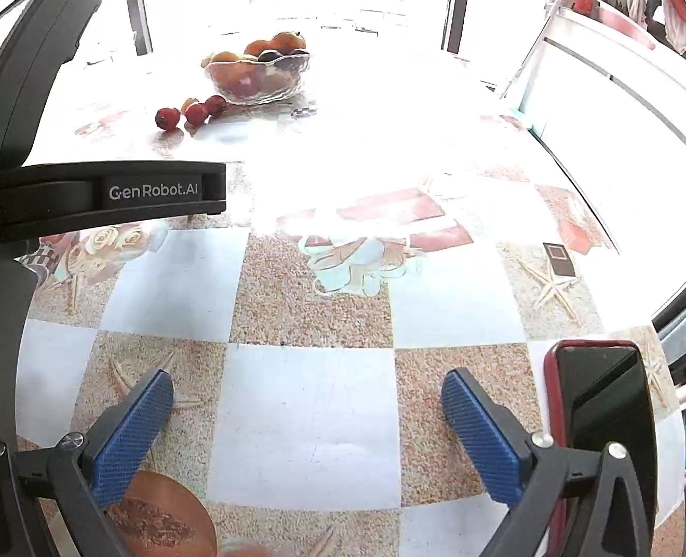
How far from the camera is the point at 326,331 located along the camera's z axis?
0.418 ft

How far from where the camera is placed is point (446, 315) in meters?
0.137

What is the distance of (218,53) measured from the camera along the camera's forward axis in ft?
0.705

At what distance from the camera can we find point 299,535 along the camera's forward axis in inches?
3.13

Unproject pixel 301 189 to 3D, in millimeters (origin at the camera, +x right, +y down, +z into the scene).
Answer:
(-23, -52, 180)

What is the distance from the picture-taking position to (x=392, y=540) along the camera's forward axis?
81 millimetres

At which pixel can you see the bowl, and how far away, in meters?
(257, 76), 0.223 meters

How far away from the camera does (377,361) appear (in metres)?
0.122

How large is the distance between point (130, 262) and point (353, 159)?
5.95 inches

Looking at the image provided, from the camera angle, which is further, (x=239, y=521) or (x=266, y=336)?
(x=266, y=336)

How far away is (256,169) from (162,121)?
0.375 ft

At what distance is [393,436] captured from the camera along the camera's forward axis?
0.104 metres

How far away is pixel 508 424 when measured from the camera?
0.077 meters

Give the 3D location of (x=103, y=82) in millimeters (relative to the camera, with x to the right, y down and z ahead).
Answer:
(-391, -339, 349)

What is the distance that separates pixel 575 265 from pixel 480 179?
0.089 m

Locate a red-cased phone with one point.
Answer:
(600,426)

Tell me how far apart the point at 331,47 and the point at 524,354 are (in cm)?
49.3

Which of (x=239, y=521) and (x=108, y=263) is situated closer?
(x=239, y=521)

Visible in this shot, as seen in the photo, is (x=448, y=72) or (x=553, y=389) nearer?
(x=553, y=389)
